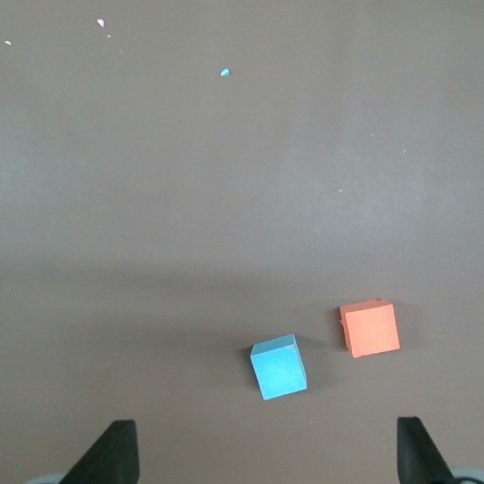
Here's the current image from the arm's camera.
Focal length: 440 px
If the orange block at [369, 321] were moved halfway toward the blue block at [276, 358], would it then be left of the blue block at [276, 358] in the camera's view?
A. no
B. yes
A. no
From the camera's view, to catch the blue block at [276, 358] before it topples sideways into the orange block at [369, 321], put the support on its right or left side?
A. left
B. right
B. right
